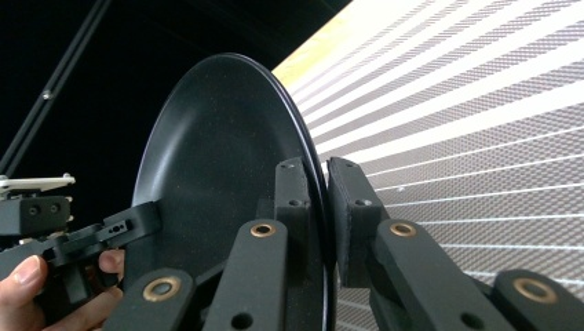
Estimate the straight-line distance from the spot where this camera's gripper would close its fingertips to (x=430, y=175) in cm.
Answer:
10.2

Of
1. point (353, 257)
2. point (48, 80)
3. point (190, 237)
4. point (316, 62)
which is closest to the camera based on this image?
point (353, 257)

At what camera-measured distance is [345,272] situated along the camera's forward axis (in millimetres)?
78

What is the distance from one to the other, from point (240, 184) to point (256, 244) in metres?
0.113

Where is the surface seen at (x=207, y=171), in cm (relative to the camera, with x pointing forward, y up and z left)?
(19.8, -0.4, 5.6)

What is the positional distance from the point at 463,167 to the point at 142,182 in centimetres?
23.5

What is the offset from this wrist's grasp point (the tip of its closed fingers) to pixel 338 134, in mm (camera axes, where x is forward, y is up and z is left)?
(164, 35, -34)

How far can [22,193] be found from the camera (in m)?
0.258

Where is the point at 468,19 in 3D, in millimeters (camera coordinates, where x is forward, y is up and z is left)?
(198, 97, -118)

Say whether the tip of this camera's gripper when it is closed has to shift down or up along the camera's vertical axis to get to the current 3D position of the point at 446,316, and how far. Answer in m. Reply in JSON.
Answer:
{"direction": "down", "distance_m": 0.017}

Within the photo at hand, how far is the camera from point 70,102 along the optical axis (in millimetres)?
992

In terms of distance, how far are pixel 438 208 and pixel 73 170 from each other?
3.865 feet

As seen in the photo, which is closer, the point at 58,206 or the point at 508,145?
the point at 508,145

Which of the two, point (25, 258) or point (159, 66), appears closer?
point (25, 258)

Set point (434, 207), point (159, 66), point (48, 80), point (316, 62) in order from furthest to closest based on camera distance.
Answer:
point (159, 66) > point (48, 80) > point (316, 62) > point (434, 207)

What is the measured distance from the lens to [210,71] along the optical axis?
0.647 ft

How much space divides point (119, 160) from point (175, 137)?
101.1 centimetres

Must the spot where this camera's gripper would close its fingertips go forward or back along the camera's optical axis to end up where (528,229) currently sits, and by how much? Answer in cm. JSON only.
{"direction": "forward", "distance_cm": 1.8}

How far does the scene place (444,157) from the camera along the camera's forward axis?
177 mm

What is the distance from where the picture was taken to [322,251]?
0.294ft

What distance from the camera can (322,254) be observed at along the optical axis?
0.090 m

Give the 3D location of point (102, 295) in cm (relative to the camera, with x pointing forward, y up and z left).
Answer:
(23.1, -10.2, 14.7)

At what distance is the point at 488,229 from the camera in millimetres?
144

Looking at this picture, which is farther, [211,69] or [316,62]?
[316,62]

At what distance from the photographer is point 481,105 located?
16.9cm

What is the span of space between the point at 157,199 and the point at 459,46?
0.242m

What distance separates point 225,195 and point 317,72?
233 millimetres
